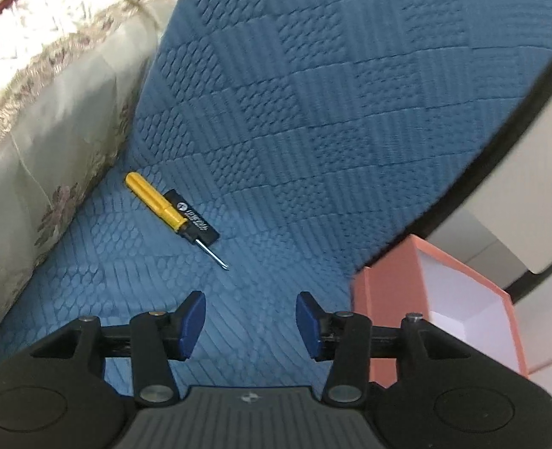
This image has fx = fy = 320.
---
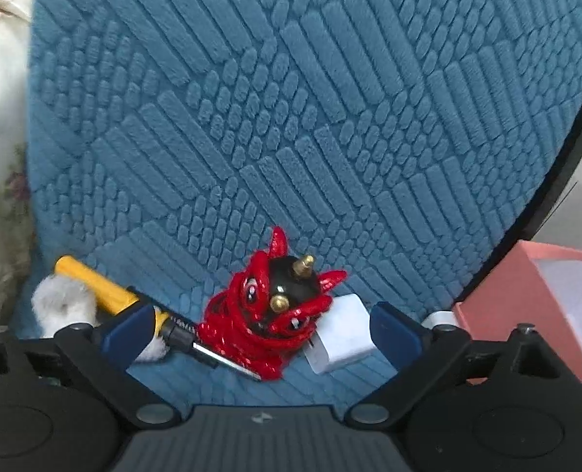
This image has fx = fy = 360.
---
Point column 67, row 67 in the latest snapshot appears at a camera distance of 17 cm.
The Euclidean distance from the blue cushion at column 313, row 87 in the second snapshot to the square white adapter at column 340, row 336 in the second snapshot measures 18 cm.
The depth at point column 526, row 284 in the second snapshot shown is 26 cm.
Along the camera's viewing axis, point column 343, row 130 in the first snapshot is 33 cm out.
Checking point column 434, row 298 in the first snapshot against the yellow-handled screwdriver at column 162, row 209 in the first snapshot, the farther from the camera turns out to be point column 434, row 298 in the first snapshot.
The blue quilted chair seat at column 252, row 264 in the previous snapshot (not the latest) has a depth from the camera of 38 cm.
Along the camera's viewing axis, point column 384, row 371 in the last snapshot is 29 cm out.
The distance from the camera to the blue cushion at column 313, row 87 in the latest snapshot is 19 cm.
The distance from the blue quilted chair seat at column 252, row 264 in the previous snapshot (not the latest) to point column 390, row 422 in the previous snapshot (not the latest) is 34 cm.
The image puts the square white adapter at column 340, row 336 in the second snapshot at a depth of 26 cm.
